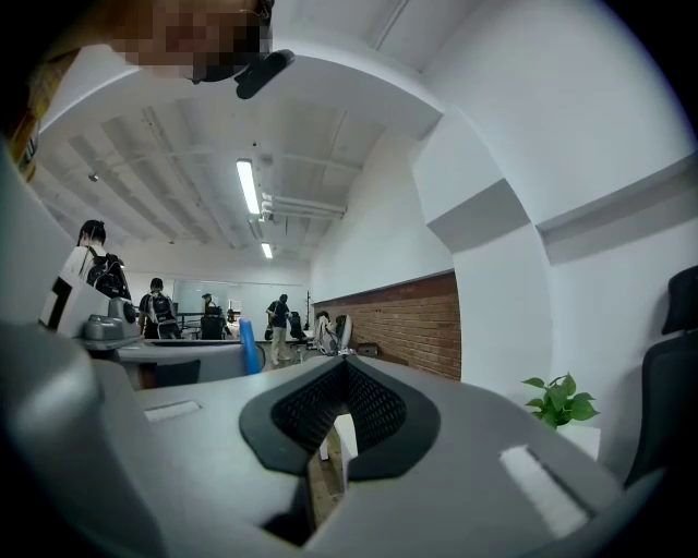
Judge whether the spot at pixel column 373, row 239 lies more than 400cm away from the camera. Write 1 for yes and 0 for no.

0

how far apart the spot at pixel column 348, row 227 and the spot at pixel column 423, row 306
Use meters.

1.678m

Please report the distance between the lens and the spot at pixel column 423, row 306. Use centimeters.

117.4cm

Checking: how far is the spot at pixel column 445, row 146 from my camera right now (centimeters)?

58.9cm

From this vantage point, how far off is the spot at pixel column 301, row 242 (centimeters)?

435.8cm

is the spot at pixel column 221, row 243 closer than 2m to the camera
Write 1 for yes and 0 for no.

0

